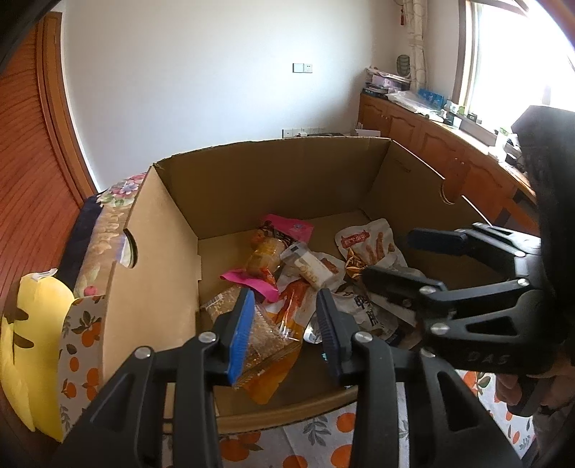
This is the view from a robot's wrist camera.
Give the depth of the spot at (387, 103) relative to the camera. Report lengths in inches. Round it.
About 55 in.
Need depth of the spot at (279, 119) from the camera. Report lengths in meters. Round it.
About 1.67 m.
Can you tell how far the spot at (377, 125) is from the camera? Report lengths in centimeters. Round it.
About 161 cm.
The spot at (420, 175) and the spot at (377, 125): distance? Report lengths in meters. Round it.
About 1.78 m.
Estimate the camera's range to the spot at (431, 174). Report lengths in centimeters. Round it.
About 20 cm.
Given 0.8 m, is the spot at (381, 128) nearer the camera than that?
No.
